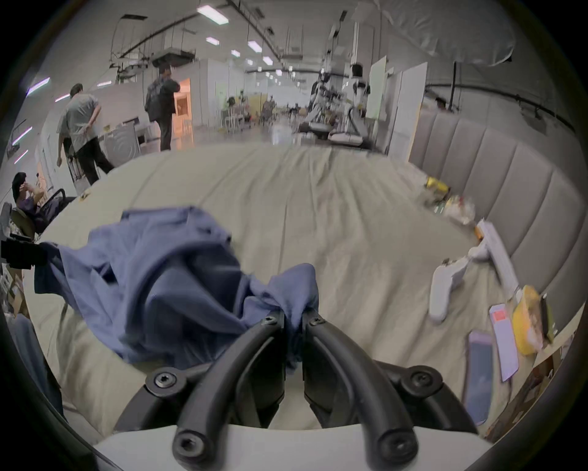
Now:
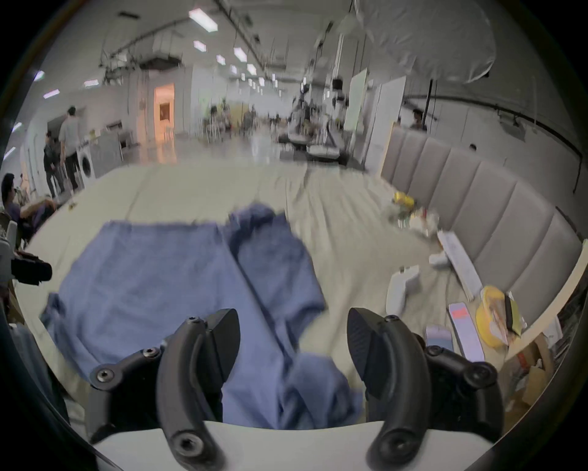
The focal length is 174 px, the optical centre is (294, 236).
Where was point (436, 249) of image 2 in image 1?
[475, 241]
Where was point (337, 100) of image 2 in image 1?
[358, 87]
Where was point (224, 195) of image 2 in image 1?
[240, 176]
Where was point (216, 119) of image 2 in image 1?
[234, 111]
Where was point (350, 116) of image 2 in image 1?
[372, 105]
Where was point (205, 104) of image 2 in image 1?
[223, 96]
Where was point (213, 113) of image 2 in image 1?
[232, 105]
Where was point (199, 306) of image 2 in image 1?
hidden
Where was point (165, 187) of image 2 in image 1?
[178, 171]
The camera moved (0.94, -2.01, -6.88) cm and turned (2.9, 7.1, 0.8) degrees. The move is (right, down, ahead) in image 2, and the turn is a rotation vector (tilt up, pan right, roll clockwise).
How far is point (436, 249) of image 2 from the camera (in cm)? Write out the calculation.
Same point in image 1: (475, 241)
Lens distortion: too large to triangulate
Estimated depth ≈ 46.0 cm
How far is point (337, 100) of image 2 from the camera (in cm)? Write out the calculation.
Same point in image 1: (358, 87)
Lens distortion: too large to triangulate
Estimated depth ≈ 201.7 cm
